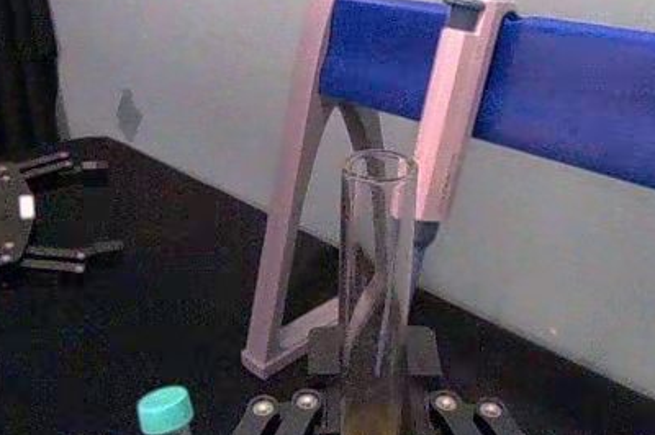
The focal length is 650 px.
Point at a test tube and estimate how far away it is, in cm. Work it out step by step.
Position in the image: (390, 223)
Endpoints: (338, 312), (407, 314)
Apparent span = sqrt((407 - 338)^2 + (314 - 312)^2) = 69 px
Actual span: about 1.4 cm
Depth = focal length * actual span / apparent span = 650 * 1.4 / 69 = 13.2 cm
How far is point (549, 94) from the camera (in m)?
0.32
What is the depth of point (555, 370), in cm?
47.1
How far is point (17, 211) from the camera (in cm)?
41.3
